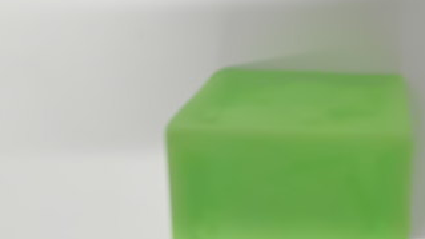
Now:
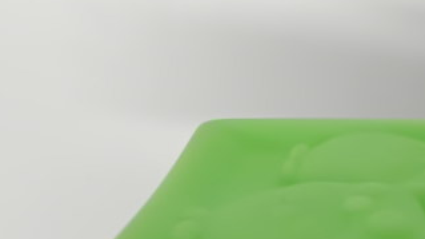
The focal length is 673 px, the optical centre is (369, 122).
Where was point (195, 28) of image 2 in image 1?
out of view
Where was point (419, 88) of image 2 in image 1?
out of view
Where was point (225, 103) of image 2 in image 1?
out of view
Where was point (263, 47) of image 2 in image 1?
out of view
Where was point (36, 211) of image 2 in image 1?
out of view
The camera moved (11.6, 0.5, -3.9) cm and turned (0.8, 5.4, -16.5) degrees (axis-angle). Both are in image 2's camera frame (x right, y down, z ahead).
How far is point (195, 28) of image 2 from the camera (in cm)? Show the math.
Same point in image 1: out of view, so can't triangulate
Depth ≈ 22.7 cm
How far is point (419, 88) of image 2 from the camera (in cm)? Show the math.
Same point in image 1: out of view, so can't triangulate
Depth ≈ 23.3 cm
